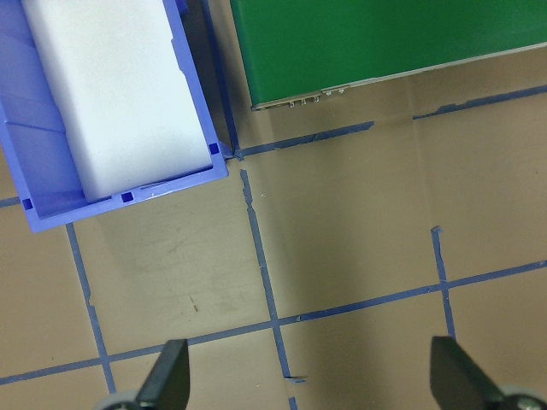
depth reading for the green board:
0.443 meters.
